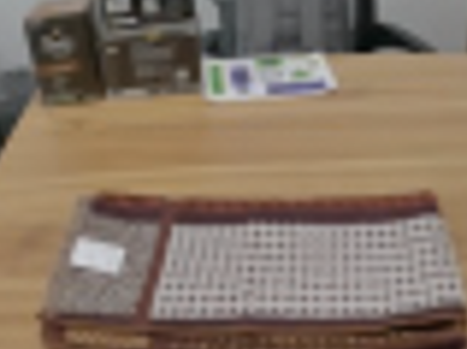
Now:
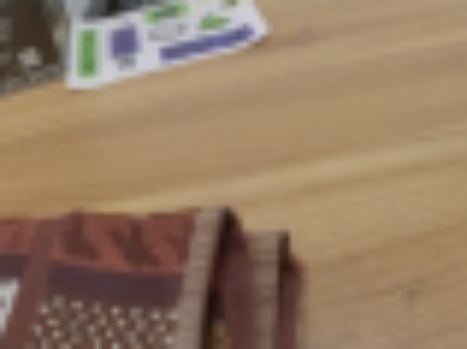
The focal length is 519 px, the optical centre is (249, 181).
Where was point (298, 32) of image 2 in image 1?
[356, 89]
